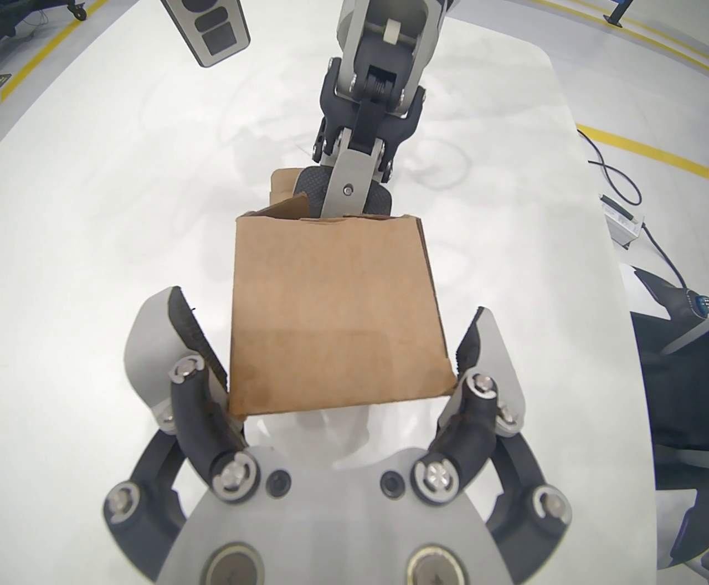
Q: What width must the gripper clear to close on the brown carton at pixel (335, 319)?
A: 8.2 cm
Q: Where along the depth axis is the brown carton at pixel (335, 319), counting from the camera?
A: 10.1 cm
